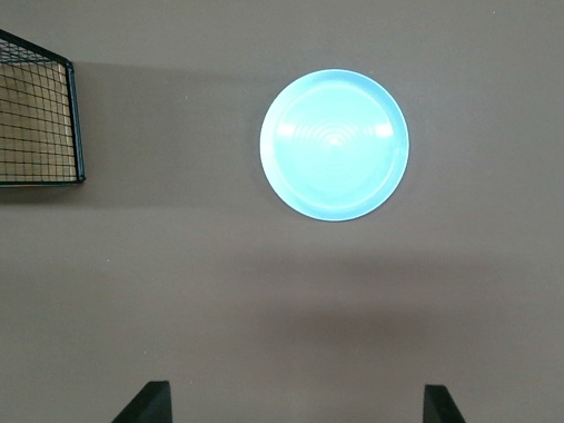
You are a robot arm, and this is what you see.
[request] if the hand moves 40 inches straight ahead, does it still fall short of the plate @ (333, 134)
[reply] no
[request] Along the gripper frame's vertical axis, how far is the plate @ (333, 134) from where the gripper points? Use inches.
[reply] 5.8 inches up
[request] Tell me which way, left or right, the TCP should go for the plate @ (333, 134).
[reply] right
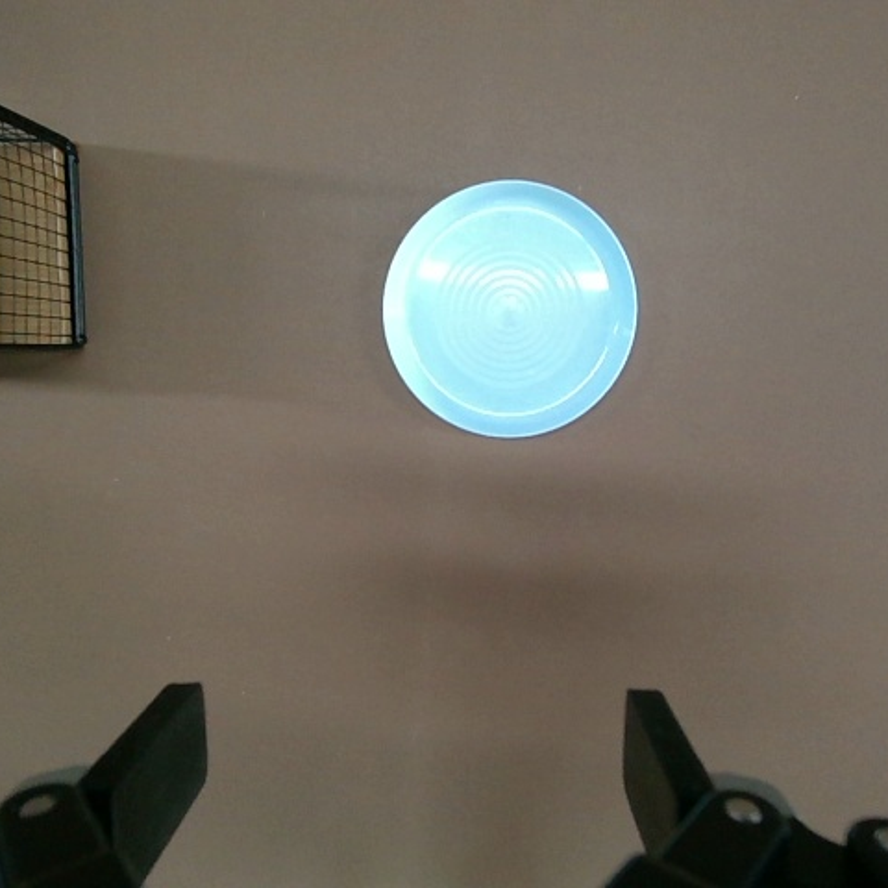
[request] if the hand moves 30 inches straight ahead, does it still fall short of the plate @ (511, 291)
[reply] no
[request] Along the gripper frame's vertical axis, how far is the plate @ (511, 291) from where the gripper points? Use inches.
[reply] 5.2 inches up
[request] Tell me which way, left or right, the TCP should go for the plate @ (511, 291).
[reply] right
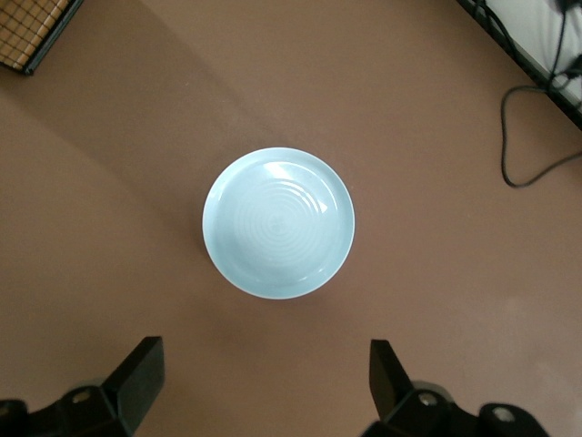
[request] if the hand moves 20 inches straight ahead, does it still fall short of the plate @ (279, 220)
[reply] no
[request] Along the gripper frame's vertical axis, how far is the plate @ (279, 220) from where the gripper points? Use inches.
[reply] 1.0 inches up
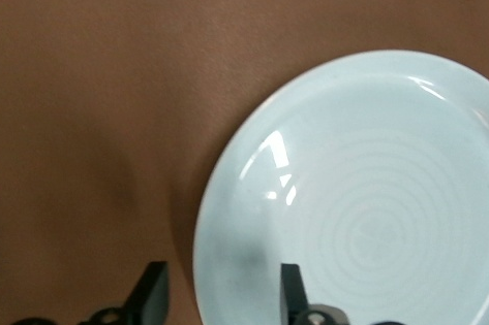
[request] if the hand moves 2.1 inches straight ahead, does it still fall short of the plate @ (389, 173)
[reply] no
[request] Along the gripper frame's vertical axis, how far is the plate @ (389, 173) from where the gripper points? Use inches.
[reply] 1.6 inches up
